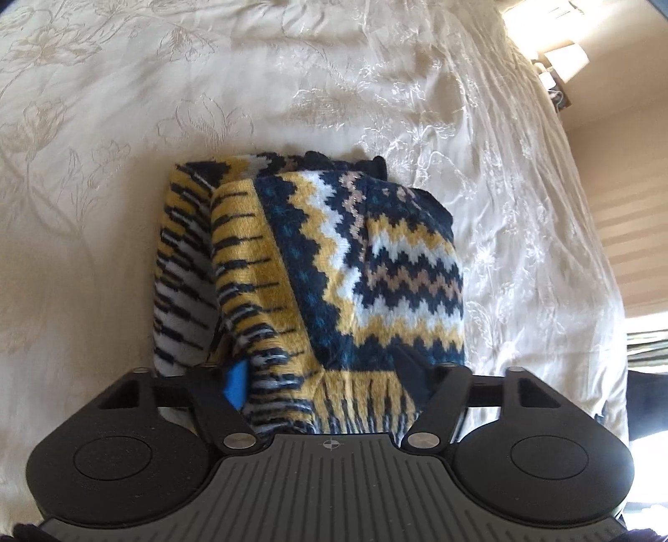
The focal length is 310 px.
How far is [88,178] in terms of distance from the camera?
12.8cm

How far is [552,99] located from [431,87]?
5.437ft

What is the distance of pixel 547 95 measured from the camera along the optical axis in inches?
35.35

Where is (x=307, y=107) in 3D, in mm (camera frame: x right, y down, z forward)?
(-19, -136, 222)

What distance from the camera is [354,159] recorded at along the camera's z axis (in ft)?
0.780

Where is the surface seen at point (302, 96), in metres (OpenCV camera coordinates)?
(-0.023, -0.148, 0.221)

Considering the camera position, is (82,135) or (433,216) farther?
(433,216)

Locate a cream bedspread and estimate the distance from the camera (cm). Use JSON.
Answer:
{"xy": [166, 104], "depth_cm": 15.8}

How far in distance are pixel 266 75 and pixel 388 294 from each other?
0.190 metres

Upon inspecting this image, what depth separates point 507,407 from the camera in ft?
0.211

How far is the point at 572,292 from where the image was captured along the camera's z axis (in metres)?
0.447

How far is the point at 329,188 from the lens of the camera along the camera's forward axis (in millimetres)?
170

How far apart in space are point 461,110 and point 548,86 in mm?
1544

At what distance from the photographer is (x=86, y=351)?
0.391 ft

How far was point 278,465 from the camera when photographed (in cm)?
5.2

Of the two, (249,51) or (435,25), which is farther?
(435,25)

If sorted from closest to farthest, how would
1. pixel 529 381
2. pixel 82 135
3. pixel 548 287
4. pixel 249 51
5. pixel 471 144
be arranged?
pixel 529 381, pixel 82 135, pixel 249 51, pixel 471 144, pixel 548 287

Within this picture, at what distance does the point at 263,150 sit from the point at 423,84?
0.286 m

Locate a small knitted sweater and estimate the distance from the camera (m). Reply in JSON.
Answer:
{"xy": [334, 267], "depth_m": 0.157}

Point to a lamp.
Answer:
(563, 62)
